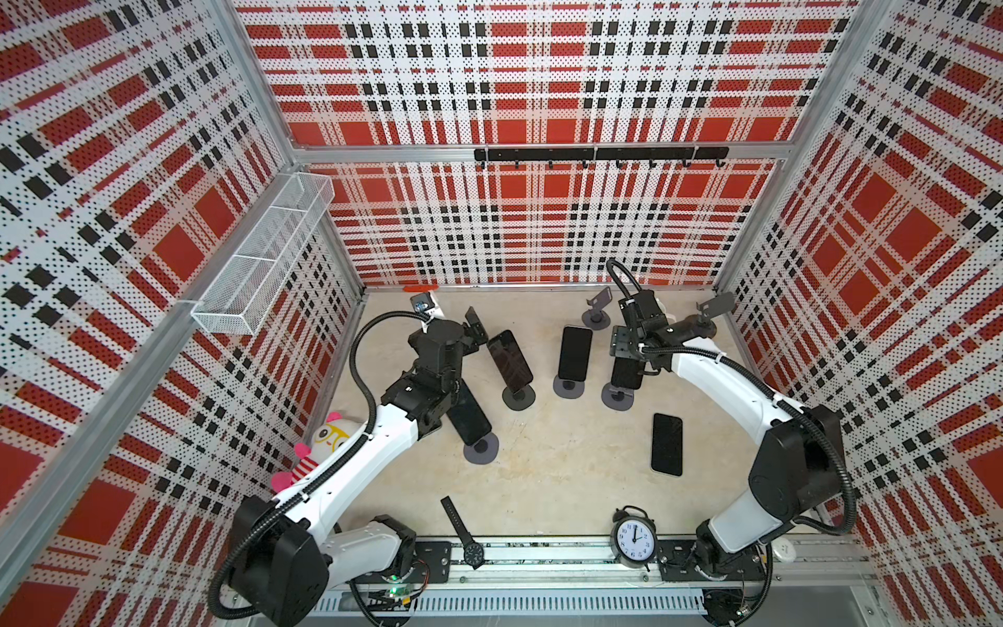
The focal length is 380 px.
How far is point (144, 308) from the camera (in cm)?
57.3
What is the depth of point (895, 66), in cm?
68.7
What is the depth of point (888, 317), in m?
0.700
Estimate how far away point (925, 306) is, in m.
0.636
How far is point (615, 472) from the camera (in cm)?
87.2
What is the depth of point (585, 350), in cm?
91.7
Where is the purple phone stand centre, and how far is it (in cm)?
(595, 318), 114.3 cm
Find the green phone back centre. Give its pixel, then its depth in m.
(576, 341), 0.909 m
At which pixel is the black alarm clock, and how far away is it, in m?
(633, 536), 0.753 m
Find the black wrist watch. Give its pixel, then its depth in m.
(474, 552), 0.756 m
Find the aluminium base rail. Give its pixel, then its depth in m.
(445, 577), 0.730 m
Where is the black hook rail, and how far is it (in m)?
(685, 154), 0.899 m
